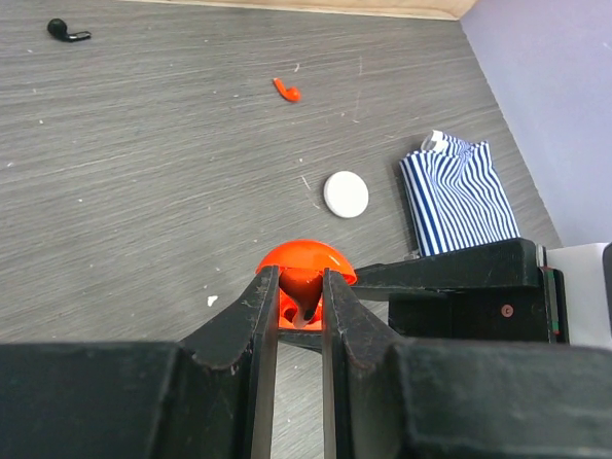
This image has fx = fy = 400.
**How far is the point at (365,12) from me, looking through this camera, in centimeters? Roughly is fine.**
Approximately 52 cm

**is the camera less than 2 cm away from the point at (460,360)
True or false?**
False

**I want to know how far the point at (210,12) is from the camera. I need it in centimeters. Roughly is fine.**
Approximately 41 cm

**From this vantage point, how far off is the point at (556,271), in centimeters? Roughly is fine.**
Approximately 18 cm

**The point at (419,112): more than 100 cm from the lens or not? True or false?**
False

